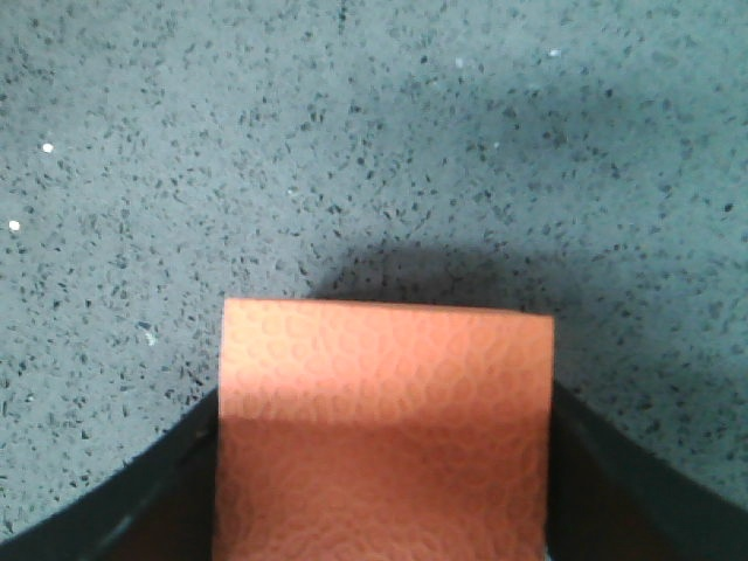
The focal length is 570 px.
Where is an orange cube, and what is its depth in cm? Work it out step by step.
Location: (386, 434)
Edges: (219, 428), (547, 440)
Size in pixels = √((547 − 219)² + (440 − 428)²) = 328 px
Actual size ≈ 5.4 cm
Depth = focal length × actual size ÷ size in pixels = 570 × 5.4 ÷ 328 = 9.4 cm
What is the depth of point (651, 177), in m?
0.164
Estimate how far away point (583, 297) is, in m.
0.162
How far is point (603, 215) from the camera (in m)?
0.164
